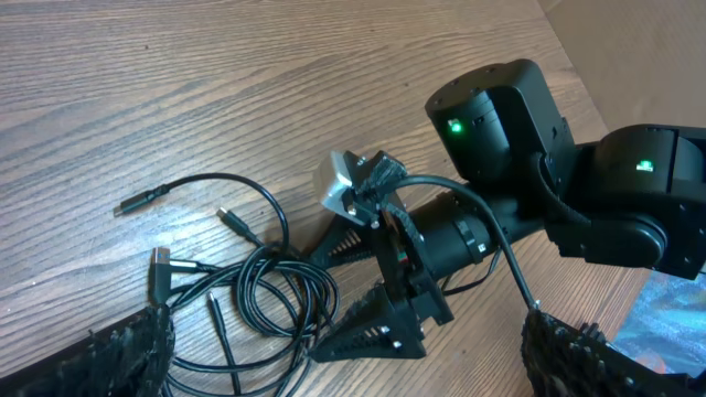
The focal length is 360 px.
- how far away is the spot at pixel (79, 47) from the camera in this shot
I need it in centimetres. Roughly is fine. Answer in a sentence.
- Measured from the camera, the spot at pixel (79, 47) is 30 centimetres away.
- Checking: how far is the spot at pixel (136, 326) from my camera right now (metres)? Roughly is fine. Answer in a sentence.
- In this image, the depth of the spot at pixel (136, 326) is roughly 0.08 metres.
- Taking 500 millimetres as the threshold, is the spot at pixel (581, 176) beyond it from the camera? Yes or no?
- no
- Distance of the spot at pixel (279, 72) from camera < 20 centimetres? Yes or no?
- no
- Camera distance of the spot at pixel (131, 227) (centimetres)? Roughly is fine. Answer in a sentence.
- The spot at pixel (131, 227) is at a depth of 28 centimetres.
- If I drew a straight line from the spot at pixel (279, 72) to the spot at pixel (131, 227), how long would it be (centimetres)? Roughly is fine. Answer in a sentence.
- The distance separating the spot at pixel (279, 72) and the spot at pixel (131, 227) is roughly 22 centimetres.
